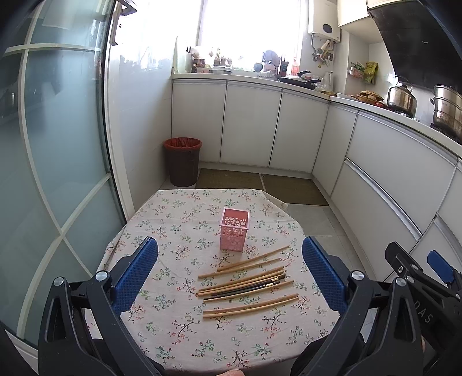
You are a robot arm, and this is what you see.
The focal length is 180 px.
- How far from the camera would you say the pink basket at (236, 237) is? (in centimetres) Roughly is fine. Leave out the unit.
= 46
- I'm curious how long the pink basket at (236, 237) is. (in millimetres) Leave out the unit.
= 118
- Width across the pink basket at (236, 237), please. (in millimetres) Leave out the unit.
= 69
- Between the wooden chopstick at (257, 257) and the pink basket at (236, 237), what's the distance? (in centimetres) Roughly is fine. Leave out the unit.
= 9
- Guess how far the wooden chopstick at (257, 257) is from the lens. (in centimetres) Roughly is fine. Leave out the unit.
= 48
